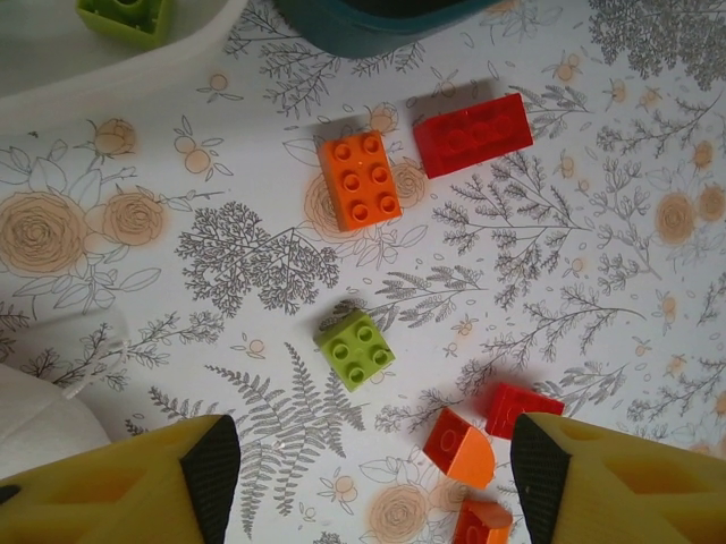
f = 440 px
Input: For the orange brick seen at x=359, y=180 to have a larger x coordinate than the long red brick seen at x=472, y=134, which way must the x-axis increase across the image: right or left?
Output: left
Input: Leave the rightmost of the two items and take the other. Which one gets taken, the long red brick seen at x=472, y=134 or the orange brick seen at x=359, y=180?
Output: the orange brick
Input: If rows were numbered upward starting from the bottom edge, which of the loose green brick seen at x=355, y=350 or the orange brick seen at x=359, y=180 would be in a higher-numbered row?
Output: the orange brick
